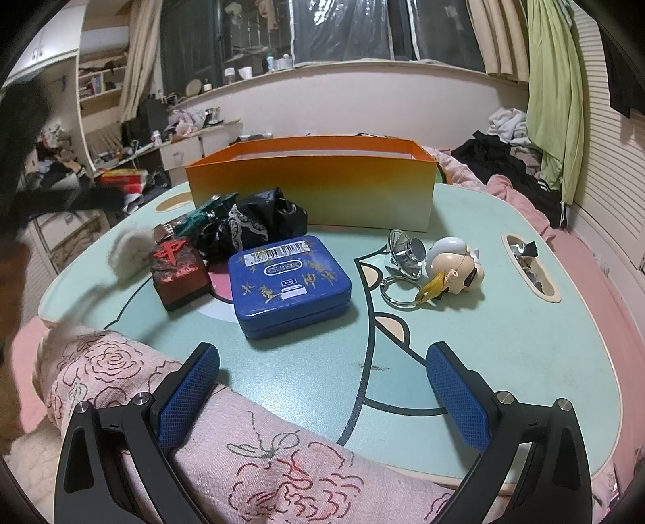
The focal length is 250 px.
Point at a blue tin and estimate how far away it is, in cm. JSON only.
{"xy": [287, 284], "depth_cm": 13.5}
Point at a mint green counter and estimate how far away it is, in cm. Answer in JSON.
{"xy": [523, 347], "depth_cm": 11.0}
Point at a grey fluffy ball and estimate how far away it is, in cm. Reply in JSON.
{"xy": [128, 250], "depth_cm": 16.8}
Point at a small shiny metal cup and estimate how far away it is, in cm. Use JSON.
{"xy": [406, 254], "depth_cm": 16.5}
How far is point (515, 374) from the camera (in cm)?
9.8
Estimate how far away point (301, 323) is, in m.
0.133
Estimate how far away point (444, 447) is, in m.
0.077
